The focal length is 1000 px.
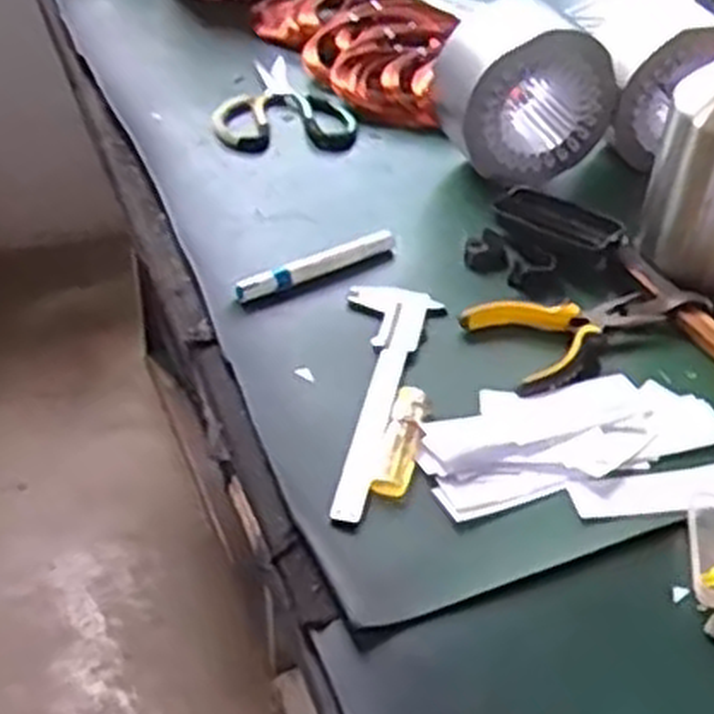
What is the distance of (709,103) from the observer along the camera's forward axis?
0.732m

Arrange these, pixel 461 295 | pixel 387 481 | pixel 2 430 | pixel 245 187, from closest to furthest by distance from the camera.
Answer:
pixel 387 481 → pixel 461 295 → pixel 245 187 → pixel 2 430

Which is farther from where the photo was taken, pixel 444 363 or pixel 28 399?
pixel 28 399

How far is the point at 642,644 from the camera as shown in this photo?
544 millimetres

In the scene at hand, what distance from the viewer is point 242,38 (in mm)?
1092

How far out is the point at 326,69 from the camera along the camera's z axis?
105.4 centimetres

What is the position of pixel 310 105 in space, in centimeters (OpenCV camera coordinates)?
(-4.4, -24.6, 97.8)

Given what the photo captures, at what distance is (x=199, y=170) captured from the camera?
888mm

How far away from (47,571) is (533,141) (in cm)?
98.1

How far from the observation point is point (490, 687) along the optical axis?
1.699 feet

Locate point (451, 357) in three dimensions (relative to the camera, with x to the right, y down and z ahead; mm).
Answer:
(69, 0, 719)

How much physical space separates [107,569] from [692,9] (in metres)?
1.080

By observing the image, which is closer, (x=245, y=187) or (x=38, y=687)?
(x=245, y=187)

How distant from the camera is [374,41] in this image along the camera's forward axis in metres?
1.051

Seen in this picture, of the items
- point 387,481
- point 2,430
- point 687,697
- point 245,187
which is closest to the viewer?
point 687,697

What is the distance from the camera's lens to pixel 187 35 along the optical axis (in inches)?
43.35

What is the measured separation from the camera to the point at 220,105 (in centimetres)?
96.7

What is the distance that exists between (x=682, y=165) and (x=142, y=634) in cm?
97.4

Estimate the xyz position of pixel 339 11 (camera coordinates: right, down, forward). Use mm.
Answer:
(-18, -385, 1106)

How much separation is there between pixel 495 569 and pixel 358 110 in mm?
585

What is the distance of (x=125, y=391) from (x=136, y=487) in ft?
0.600

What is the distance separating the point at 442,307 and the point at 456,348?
43mm

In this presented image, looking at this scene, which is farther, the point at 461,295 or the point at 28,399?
the point at 28,399
